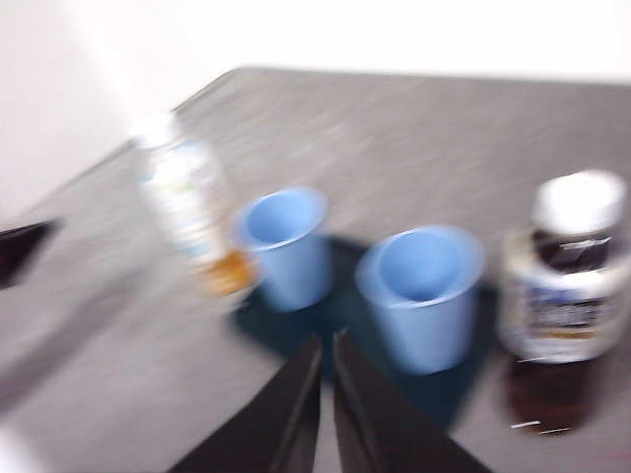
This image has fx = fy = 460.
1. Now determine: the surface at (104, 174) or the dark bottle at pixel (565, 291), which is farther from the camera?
the surface at (104, 174)
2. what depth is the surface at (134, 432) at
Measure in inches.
~17 inches
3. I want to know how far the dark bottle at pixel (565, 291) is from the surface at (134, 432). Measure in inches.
~15 inches
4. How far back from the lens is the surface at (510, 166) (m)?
~0.58 meters
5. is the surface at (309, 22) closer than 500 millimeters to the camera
nope
